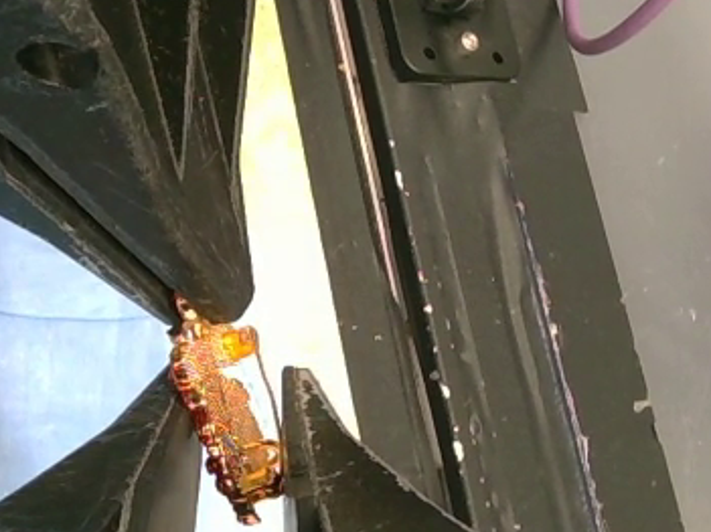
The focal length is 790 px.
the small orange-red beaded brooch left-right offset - right: 0.002 m
